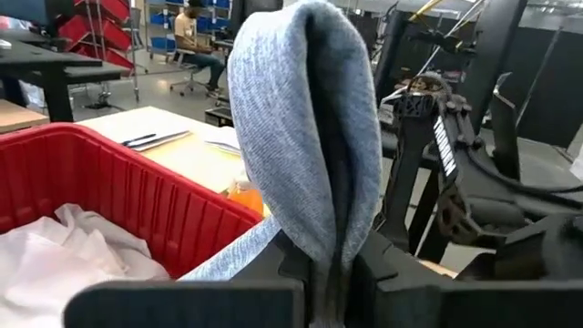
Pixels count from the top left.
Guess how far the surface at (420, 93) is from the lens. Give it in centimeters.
46.6 cm
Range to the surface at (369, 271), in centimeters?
6.8 cm
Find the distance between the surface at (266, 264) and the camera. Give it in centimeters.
6.5 cm
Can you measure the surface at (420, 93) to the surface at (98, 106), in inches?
154.0 in
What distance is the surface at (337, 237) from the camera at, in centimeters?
7.9 cm
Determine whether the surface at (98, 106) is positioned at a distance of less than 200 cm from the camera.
nope
